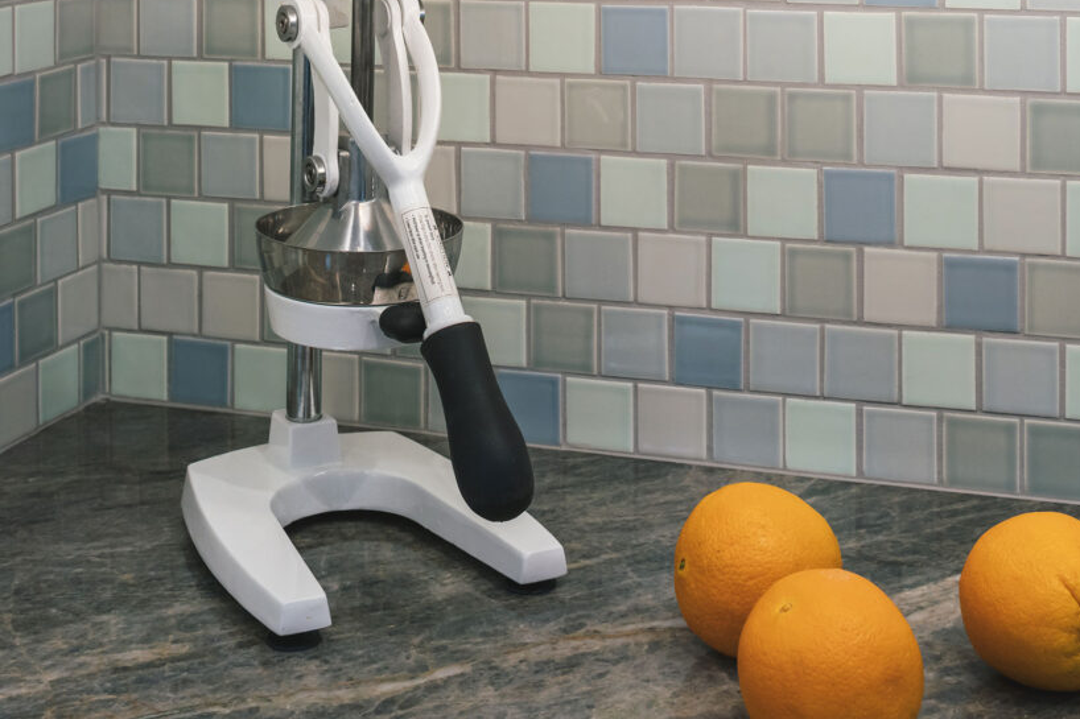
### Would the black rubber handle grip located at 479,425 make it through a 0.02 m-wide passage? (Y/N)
N

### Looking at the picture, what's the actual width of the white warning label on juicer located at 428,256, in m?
0.02

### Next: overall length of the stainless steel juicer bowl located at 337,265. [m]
0.11

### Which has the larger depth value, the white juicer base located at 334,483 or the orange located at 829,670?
white juicer base

